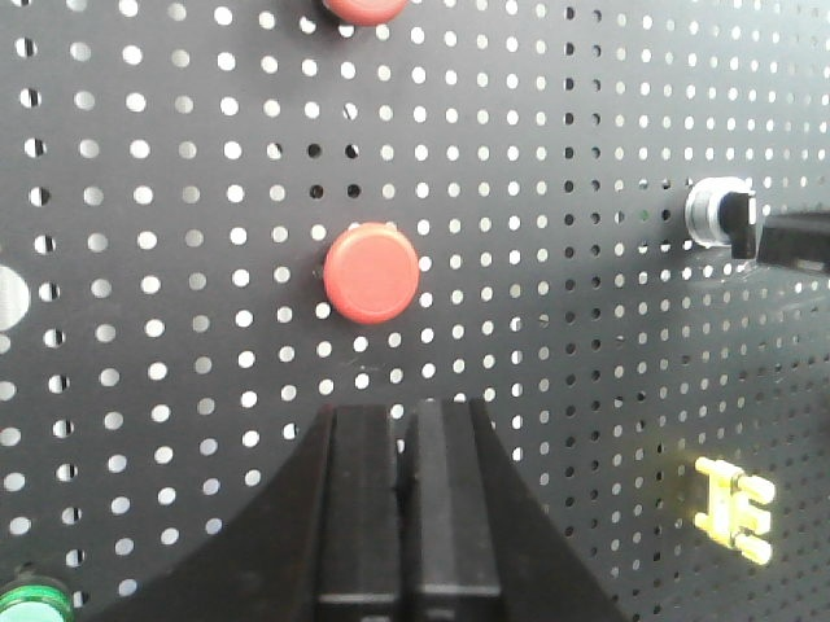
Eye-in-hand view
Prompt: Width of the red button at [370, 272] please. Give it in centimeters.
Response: 3.9 centimetres.

